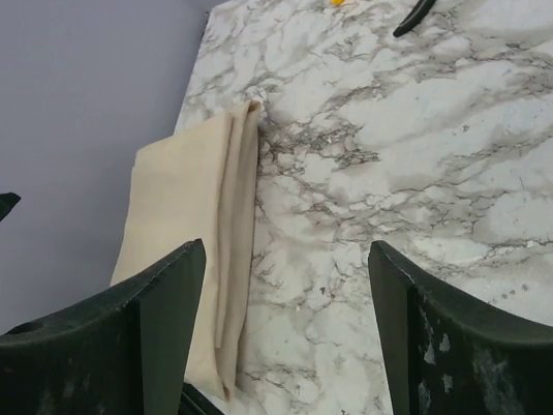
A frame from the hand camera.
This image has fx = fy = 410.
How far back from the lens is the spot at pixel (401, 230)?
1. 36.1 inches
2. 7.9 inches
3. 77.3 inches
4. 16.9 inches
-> 4
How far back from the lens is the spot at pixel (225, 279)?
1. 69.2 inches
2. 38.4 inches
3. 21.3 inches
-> 3
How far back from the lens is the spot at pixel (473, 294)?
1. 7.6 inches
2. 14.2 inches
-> 2
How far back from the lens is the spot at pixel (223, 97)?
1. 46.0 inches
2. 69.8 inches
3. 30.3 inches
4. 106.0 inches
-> 3
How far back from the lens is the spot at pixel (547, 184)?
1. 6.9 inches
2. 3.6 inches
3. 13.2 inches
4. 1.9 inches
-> 3
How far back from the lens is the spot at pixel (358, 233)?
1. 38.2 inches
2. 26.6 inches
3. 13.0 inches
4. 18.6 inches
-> 4
